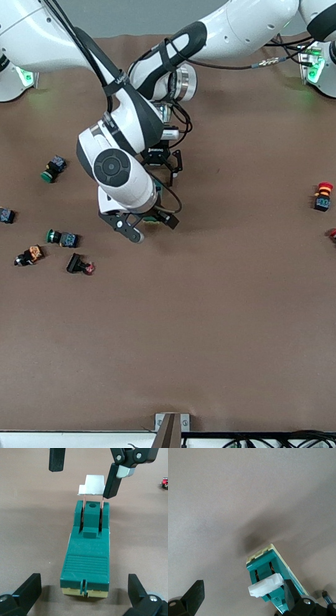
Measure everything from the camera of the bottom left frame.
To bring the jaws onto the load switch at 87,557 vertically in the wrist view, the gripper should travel 3.4 cm up.
